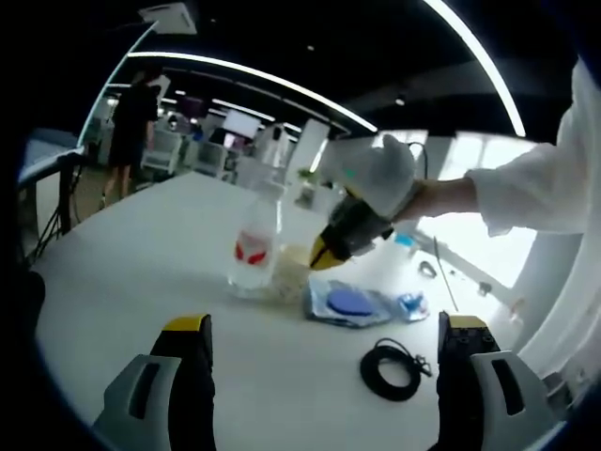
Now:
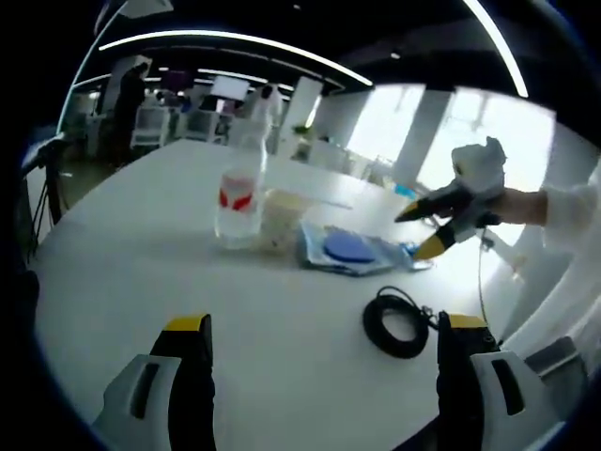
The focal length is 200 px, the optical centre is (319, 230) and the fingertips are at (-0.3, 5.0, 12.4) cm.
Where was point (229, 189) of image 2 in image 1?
[246, 245]
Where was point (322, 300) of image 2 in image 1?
[324, 349]
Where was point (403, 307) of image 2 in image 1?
[398, 357]
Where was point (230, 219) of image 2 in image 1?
[244, 271]
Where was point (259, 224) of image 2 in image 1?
[270, 277]
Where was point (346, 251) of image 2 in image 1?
[347, 305]
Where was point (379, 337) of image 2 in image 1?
[375, 383]
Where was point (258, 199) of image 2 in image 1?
[271, 256]
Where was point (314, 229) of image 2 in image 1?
[319, 284]
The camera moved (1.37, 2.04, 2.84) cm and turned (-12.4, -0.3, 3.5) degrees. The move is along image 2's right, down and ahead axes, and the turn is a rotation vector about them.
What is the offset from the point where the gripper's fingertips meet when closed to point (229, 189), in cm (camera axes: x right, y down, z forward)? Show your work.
Match in image 1: (246, 245)
Lens distortion: too large to triangulate
Depth ≈ 22.2 cm
Right of the camera ≈ -10.9 cm
Down from the camera ≈ -5.1 cm
Offset = (right, down, depth) - fingertips = (-10.9, -5.1, 22.2) - (-0.3, 5.0, 12.4) = (-10.6, -10.1, 9.8) cm
Between the fingers? no
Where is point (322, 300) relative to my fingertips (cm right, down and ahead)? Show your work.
Match in image 1: (324, 349)
Lens distortion: too large to triangulate
Depth ≈ 24.8 cm
Right of the camera ≈ 0.4 cm
Down from the camera ≈ 9.0 cm
Offset = (right, down, depth) - fingertips = (0.4, 9.0, 24.8) - (-0.3, 5.0, 12.4) = (0.7, 4.0, 12.4) cm
Between the fingers? no
